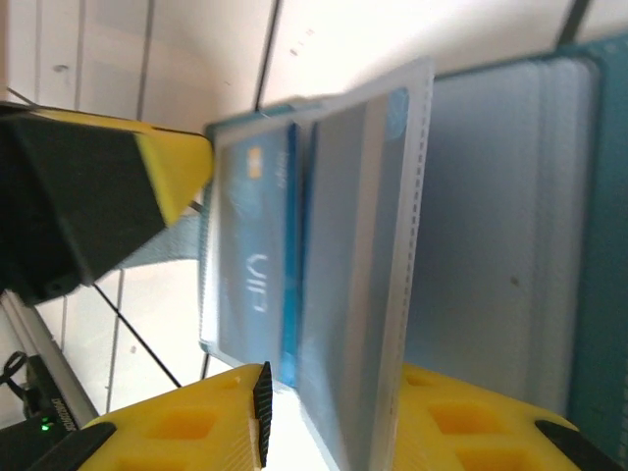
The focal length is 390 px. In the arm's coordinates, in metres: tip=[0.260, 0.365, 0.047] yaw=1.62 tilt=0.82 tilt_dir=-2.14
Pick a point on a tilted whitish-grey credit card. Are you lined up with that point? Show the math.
Tilted whitish-grey credit card: pixel (348, 255)
Spot straight below the gripper: (337, 375)
Error right in the picture ~ 0.001 m
Error up in the picture ~ 0.030 m
Picture right, in the arm's axes = (cos(yaw), sin(yaw)) = (cos(1.62), sin(1.62)) = (-0.049, 0.999)
Picture up, in the arm's axes = (-sin(yaw), cos(yaw)) = (-0.999, -0.049)
Move = error right * picture right + error up * picture up = 0.001 * (-0.049, 0.999) + 0.030 * (-0.999, -0.049) = (-0.030, 0.000) m
New position = tip + move = (0.260, 0.365) + (-0.030, 0.000) = (0.230, 0.365) m
Distance to move = sqrt((-0.030)**2 + 0.000**2) = 0.030 m
Lined up (within 0.02 m)? 0.030 >= 0.02, so no
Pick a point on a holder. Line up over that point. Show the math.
Holder: pixel (599, 246)
Spot straight below the gripper: (337, 375)
Error right in the picture ~ 0.051 m
Error up in the picture ~ 0.032 m
Picture right, in the arm's axes = (cos(yaw), sin(yaw)) = (cos(1.62), sin(1.62)) = (-0.049, 0.999)
Picture up, in the arm's axes = (-sin(yaw), cos(yaw)) = (-0.999, -0.049)
Move = error right * picture right + error up * picture up = 0.051 * (-0.049, 0.999) + 0.032 * (-0.999, -0.049) = (-0.034, 0.049) m
New position = tip + move = (0.260, 0.365) + (-0.034, 0.049) = (0.226, 0.414) m
Distance to move = sqrt((-0.034)**2 + 0.049**2) = 0.060 m
Lined up before the move (within 0.02 m)? 0.060 >= 0.02, so no
